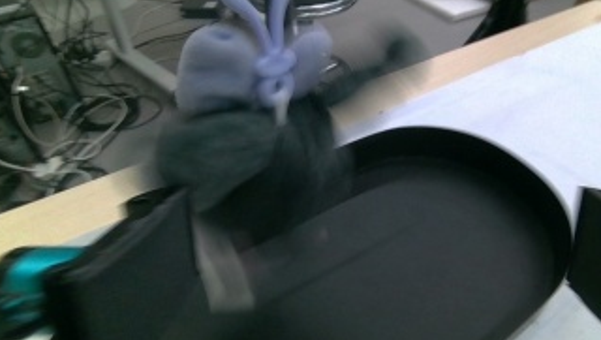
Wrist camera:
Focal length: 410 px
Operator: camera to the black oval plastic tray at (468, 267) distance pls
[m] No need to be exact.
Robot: About 0.24 m
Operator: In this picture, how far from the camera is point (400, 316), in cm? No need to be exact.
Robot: About 22 cm
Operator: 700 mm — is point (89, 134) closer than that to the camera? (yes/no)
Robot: No
